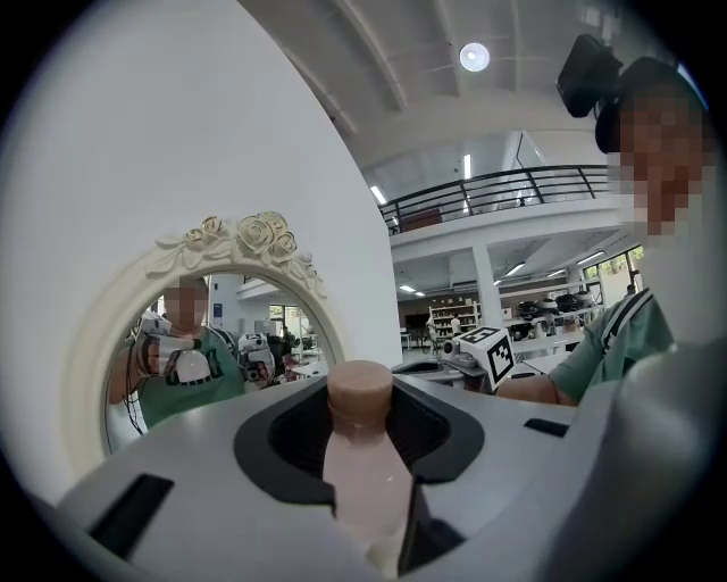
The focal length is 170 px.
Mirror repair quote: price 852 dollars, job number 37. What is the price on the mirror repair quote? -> 852 dollars
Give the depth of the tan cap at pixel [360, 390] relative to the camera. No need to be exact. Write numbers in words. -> three inches
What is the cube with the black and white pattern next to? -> The arm of the person in green
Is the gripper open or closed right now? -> The gripper is closed around a small bottle.
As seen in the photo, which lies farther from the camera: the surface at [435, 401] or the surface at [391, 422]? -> the surface at [391, 422]
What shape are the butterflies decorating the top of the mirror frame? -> They're roses, not butterflies
